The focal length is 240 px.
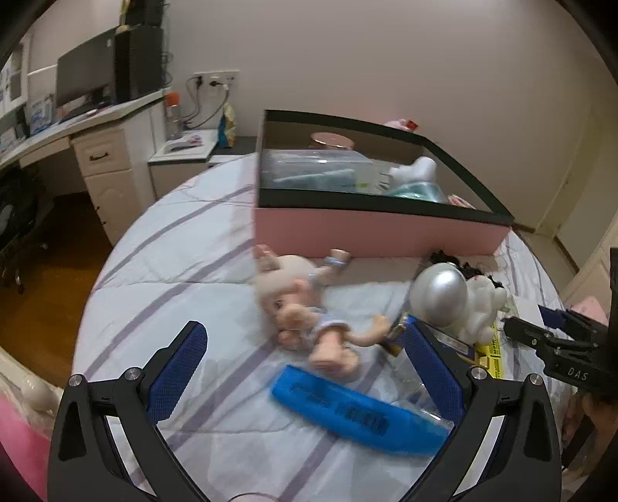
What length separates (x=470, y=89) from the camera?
990 millimetres

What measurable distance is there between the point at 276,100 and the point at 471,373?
1354mm

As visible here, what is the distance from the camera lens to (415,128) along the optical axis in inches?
46.72

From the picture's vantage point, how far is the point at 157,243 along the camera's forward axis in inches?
6.66

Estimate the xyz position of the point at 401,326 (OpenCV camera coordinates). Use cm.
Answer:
(6.1, 4.5, 13.4)

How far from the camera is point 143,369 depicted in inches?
2.52

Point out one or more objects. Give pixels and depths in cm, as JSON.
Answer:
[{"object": "pig doll", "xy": [305, 309], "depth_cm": 11.7}, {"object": "blue comb", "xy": [359, 413], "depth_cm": 9.7}]

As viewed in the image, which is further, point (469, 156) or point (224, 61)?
point (469, 156)

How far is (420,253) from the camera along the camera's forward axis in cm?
20.1

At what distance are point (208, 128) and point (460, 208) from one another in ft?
4.424

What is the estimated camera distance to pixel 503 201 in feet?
5.550

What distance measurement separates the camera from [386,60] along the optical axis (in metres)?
0.921

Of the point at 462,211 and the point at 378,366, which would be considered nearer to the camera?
the point at 378,366

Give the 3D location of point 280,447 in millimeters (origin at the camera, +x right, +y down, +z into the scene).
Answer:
(-11, 96, 89)

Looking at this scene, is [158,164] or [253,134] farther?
[253,134]

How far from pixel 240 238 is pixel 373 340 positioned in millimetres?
128

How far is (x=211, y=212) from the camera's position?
0.680 ft

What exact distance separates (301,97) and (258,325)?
4.251 ft
